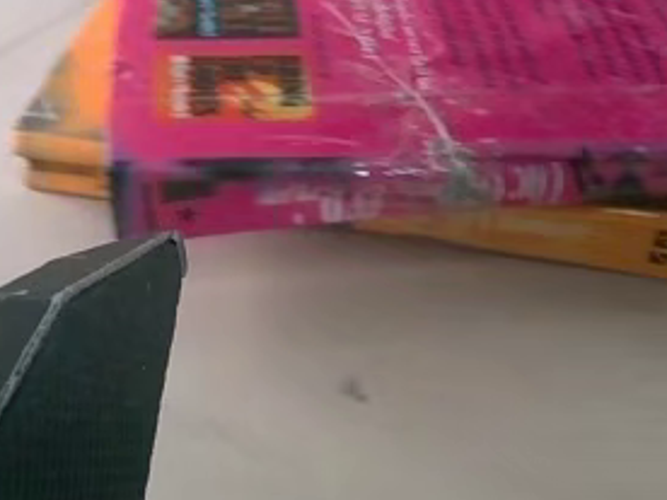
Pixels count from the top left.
The spot at pixel (465,61) appears at a camera distance of 28.7 cm.
Comparing the spot at pixel (267,184) with the spot at pixel (259,20), the nearer to the camera is the spot at pixel (267,184).
Relative to the camera, the spot at pixel (443,223) sits at a depth of 29.0 cm.
